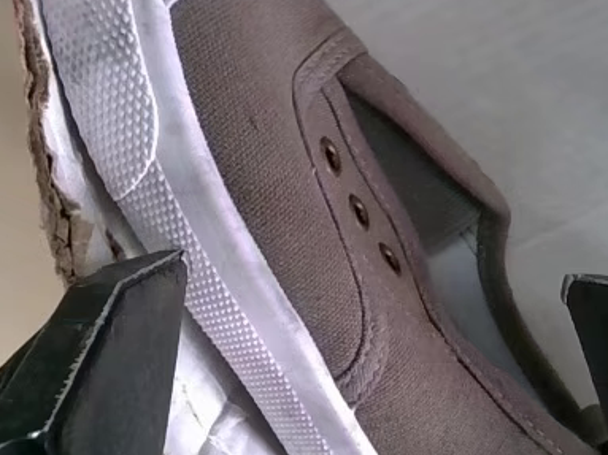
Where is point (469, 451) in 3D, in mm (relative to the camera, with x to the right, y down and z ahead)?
(36, 48, 131)

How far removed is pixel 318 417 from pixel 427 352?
3.9 centimetres

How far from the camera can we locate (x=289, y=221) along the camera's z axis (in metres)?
0.119

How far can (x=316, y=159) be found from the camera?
129mm

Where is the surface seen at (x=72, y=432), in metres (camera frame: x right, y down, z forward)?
(-0.023, 0.020, 0.061)

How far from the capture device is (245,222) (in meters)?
0.111

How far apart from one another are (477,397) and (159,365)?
3.16 inches

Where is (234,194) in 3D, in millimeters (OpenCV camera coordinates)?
(-12, -6, 112)

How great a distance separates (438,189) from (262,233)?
0.090 m

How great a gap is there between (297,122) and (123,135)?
0.043m

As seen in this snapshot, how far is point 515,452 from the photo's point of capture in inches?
5.45

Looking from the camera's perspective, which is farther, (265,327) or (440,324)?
(440,324)

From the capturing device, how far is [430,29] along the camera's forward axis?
0.184 metres

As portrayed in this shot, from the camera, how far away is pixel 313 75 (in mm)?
142

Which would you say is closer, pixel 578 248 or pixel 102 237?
pixel 102 237

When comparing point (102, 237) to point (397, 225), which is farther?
point (397, 225)

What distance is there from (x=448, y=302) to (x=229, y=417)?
0.101m

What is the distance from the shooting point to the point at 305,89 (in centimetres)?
13.6

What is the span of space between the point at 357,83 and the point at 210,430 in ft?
0.334

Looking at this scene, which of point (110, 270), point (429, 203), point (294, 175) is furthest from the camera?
point (429, 203)

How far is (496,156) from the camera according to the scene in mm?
191

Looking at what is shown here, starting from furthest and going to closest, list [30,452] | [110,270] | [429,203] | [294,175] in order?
[429,203] > [294,175] > [110,270] > [30,452]

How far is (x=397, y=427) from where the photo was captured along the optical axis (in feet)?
0.400
